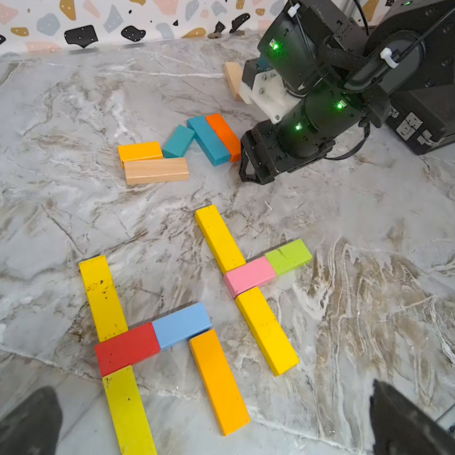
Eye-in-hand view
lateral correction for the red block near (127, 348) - left
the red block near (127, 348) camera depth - 31.7cm
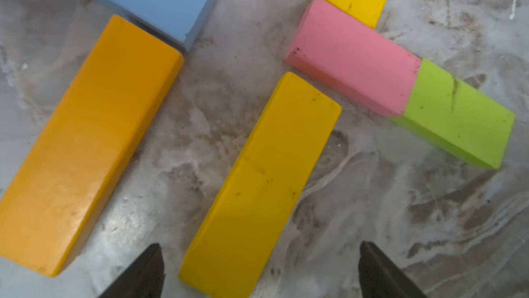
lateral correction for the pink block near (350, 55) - right
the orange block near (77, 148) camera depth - 9.2cm
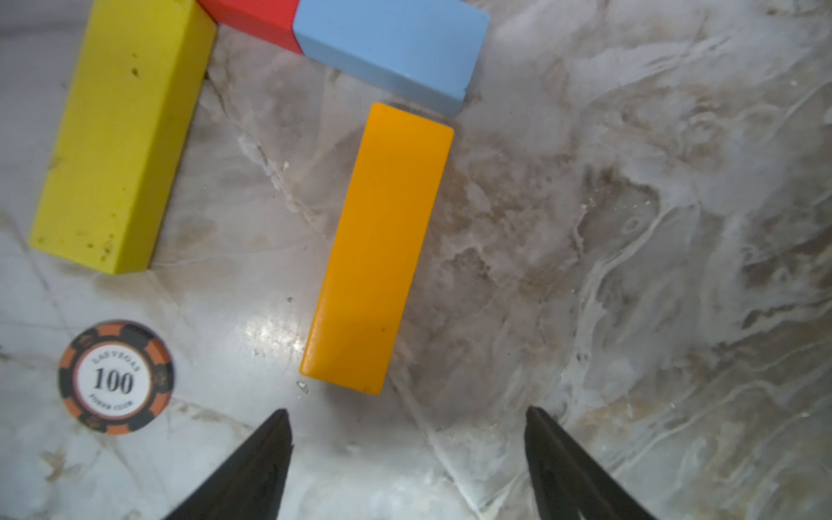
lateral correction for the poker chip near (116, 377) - left
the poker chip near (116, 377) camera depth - 11.0cm
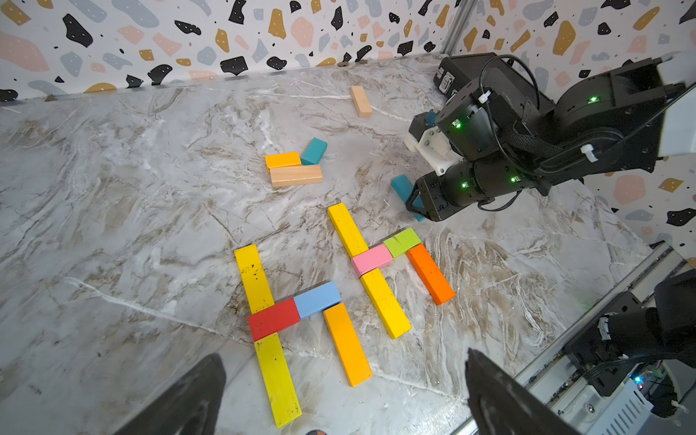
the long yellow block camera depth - 38.8cm
